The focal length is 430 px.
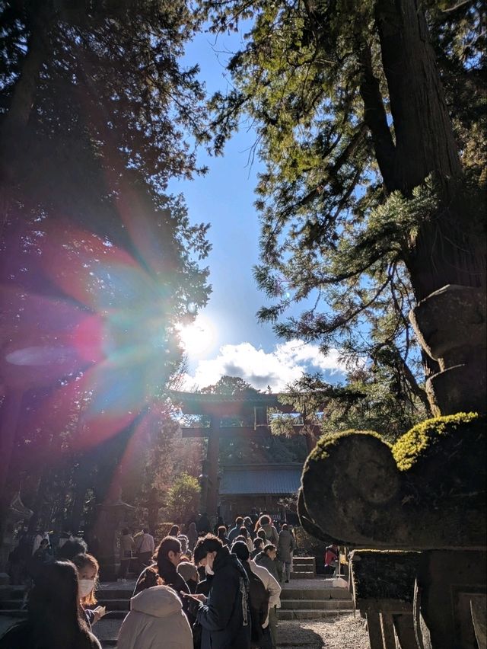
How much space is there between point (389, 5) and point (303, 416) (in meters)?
3.71

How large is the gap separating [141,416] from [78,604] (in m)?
13.7

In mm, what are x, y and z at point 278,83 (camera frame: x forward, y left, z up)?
(3932, -316, 2200)

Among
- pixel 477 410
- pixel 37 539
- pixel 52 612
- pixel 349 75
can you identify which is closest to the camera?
pixel 477 410

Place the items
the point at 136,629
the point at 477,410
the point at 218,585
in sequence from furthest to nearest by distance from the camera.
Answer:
the point at 218,585 → the point at 136,629 → the point at 477,410

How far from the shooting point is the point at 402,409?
413 centimetres

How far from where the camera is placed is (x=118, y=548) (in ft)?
42.5

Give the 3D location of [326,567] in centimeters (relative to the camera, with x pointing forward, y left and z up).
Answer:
(1420, -272, -800)

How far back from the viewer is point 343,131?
4.32 m

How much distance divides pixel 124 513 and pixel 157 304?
729cm

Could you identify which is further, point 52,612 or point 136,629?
point 136,629

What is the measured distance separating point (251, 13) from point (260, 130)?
1.01 metres

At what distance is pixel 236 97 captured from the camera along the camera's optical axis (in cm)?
428

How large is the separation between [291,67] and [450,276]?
8.07 feet

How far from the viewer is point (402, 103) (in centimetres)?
273

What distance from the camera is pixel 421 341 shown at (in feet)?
5.27

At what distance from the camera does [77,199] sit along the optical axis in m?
8.81

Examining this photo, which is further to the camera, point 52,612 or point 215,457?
point 215,457

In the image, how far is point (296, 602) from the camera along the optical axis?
9.02 meters

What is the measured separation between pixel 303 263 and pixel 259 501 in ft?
77.3

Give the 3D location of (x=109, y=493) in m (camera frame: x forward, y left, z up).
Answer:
(14.42, 4.50, -5.67)

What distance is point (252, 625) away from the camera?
11.9 feet

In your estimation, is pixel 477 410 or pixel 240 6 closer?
pixel 477 410
